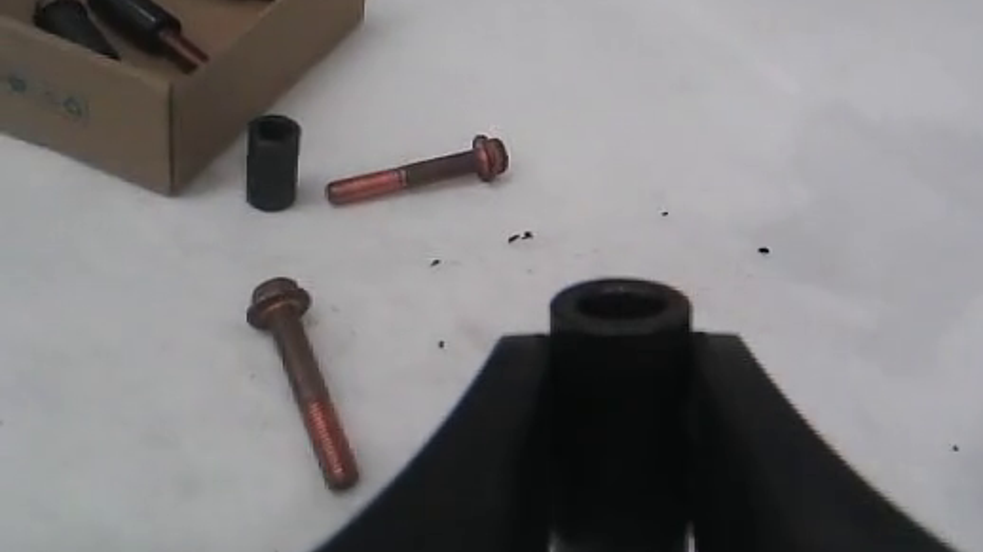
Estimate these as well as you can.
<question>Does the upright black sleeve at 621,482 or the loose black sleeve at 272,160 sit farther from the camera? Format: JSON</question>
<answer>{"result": "loose black sleeve"}</answer>
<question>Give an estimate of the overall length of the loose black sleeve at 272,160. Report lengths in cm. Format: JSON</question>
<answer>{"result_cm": 3.6}</answer>
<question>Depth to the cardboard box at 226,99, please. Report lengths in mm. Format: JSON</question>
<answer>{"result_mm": 352}</answer>
